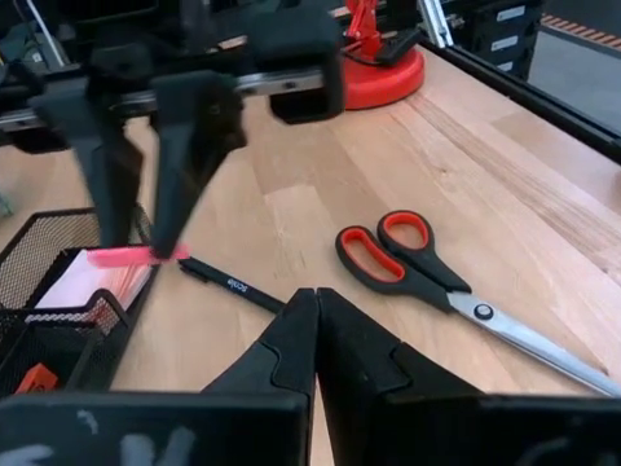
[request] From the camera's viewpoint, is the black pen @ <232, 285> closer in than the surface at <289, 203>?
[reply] yes
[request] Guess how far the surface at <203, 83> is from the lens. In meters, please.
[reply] That's 0.176 m.
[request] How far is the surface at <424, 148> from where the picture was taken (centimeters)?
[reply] I'd estimate 41.0 cm.
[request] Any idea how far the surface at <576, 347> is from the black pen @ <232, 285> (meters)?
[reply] They're about 0.216 m apart.
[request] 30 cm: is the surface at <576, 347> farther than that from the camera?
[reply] no
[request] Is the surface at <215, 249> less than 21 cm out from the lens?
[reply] no
